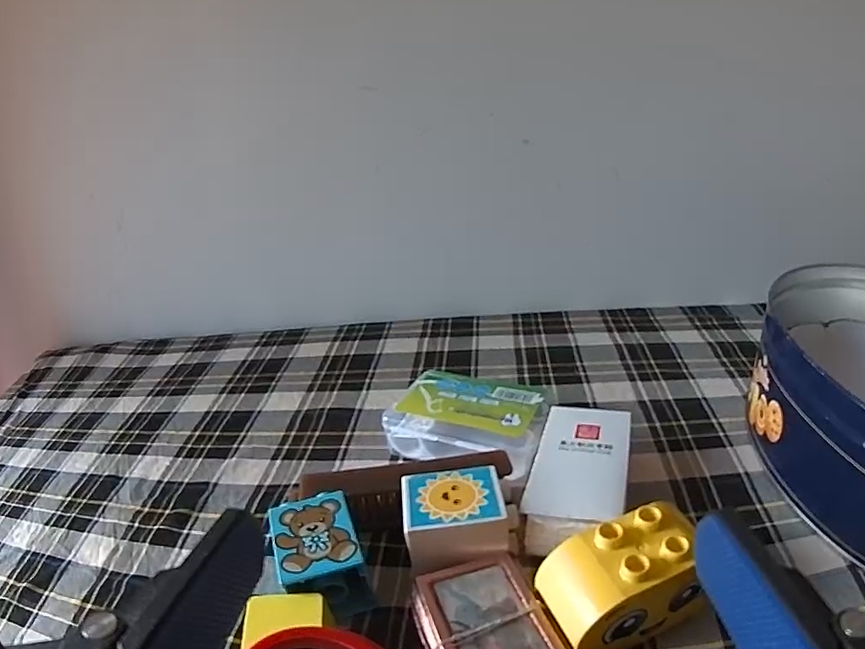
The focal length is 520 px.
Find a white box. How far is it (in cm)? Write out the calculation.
Position in the image: (578, 461)
Edge pixels: (527, 478), (627, 487)
Size in the image = sqrt((627 - 527)^2 + (487 - 478)^2) = 100 px
Physical size: about 4.1 cm
Distance = focal length * physical size / size in the image = 520 * 4.1 / 100 = 21.3 cm
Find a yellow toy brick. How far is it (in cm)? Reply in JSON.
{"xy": [621, 580], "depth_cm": 14.6}
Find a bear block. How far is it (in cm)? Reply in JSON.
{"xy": [315, 542], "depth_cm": 17.5}
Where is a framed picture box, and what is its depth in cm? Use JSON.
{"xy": [504, 648], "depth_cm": 14.9}
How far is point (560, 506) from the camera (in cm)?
19.4
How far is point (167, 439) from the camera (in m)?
0.287
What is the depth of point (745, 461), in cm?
24.1
